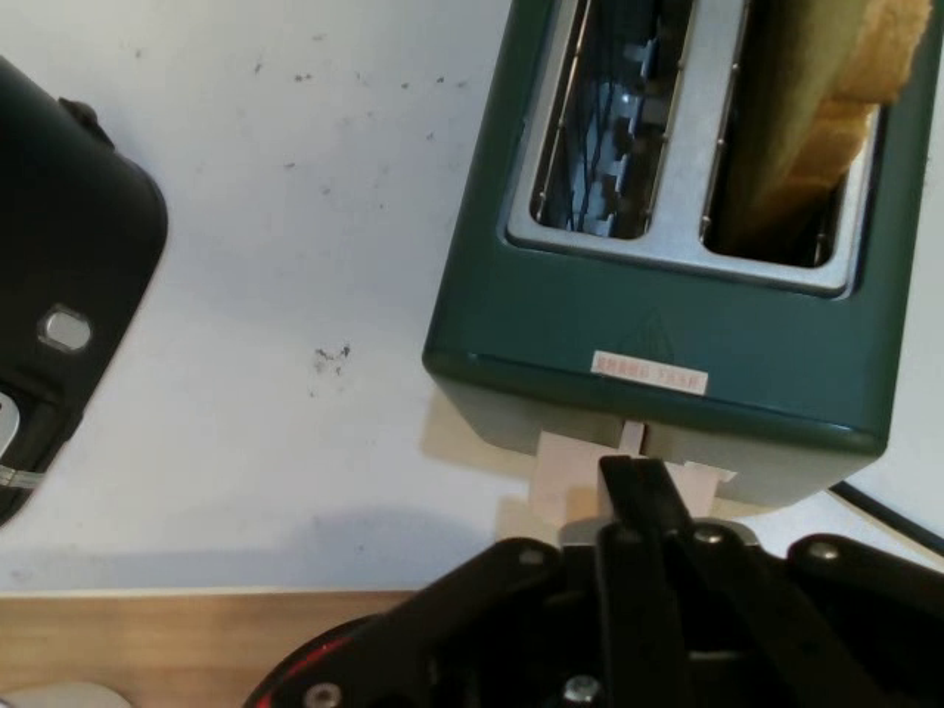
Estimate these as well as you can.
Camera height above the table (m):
0.395
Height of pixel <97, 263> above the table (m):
0.038
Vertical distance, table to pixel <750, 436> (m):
0.152
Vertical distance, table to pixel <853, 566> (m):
0.251
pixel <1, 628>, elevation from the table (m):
0.000
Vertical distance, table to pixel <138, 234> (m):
0.021
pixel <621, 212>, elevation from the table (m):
0.078
